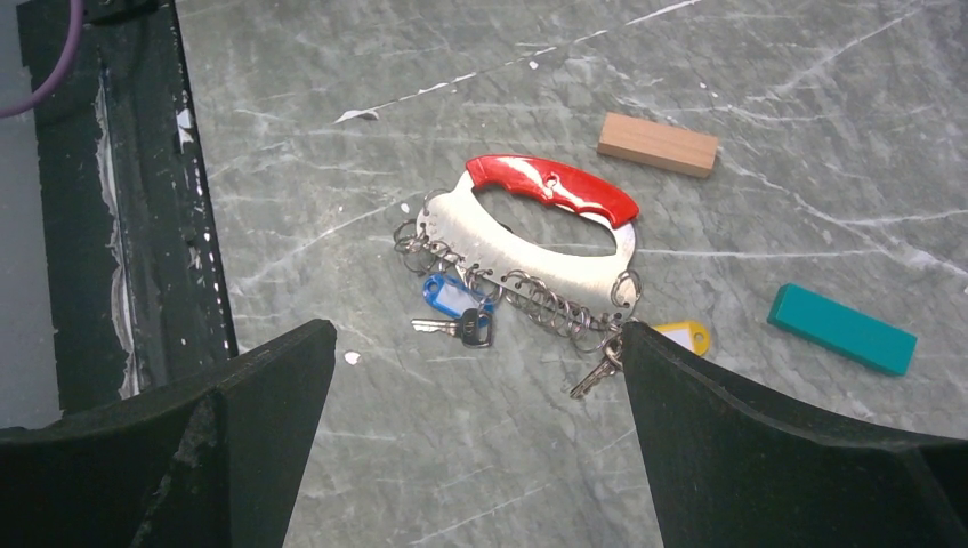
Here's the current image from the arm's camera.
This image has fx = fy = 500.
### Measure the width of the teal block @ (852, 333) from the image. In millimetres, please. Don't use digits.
Twenty-eight millimetres

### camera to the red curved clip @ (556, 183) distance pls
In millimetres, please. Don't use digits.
Three hundred twenty-eight millimetres

